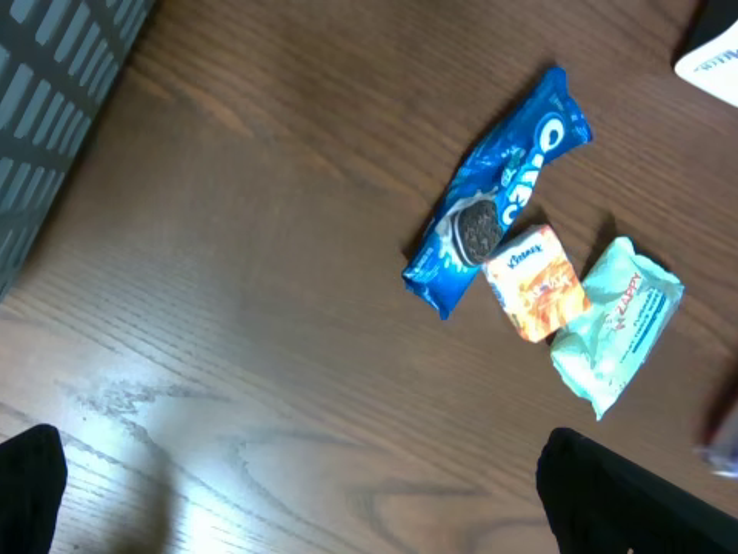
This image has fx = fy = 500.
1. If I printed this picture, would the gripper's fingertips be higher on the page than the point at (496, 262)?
No.
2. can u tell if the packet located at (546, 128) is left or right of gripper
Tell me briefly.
Hmm, right.
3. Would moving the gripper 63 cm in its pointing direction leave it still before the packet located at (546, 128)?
no
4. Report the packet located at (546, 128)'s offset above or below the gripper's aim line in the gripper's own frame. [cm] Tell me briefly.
Should be 1.4 cm up.
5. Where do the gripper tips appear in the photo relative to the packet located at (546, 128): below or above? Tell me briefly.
In the photo, the gripper tips are below the packet located at (546, 128).
